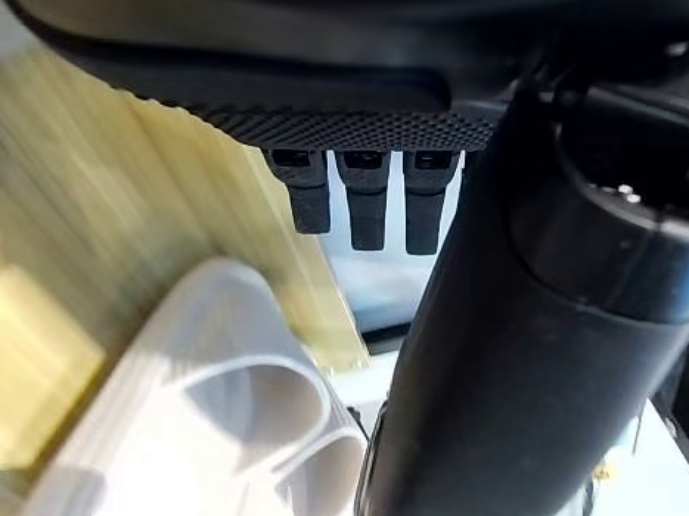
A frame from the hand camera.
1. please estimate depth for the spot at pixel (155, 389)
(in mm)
216 millimetres.
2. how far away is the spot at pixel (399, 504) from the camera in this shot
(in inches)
3 inches.
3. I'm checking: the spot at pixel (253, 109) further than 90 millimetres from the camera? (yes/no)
No.
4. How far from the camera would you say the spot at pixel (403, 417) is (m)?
0.07 metres.
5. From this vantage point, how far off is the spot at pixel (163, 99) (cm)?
6 centimetres.
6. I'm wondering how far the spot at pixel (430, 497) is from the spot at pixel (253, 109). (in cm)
7 centimetres.
